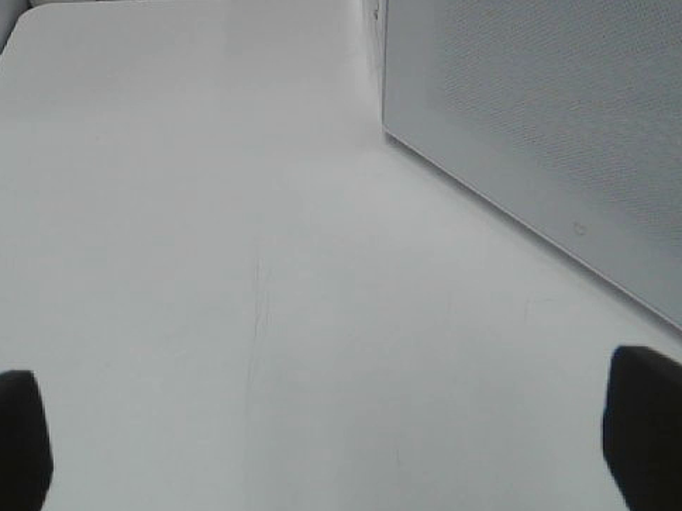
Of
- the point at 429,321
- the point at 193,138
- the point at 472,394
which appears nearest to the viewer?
the point at 472,394

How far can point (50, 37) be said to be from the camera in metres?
0.660

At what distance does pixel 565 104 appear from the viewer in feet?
1.303

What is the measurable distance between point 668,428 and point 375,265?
36.8cm

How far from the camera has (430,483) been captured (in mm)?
373

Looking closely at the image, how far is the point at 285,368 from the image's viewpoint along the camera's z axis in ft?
1.379

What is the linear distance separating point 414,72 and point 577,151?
0.432 feet

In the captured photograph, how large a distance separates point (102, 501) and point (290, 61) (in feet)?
1.326

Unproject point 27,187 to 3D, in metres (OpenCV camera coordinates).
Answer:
(-0.239, -0.052, 0.528)

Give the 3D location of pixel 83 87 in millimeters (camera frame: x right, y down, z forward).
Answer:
(-226, -147, 608)

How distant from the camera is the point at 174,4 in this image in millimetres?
691

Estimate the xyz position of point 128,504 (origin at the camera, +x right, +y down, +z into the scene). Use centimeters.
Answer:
(-11.2, 13.1, 37.0)

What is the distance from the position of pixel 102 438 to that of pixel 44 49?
414 millimetres

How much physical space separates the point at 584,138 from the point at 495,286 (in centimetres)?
11.0

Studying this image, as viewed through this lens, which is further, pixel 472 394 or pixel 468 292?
pixel 468 292

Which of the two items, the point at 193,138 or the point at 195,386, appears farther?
the point at 193,138

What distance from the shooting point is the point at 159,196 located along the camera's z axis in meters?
0.518

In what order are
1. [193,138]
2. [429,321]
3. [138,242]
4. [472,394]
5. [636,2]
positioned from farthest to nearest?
[193,138]
[138,242]
[429,321]
[472,394]
[636,2]

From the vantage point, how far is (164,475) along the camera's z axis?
1.246 feet

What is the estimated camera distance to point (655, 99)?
13.90 inches

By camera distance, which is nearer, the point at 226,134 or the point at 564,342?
the point at 564,342

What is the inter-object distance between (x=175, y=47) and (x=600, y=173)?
41.4 centimetres

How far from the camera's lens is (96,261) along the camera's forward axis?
479 millimetres
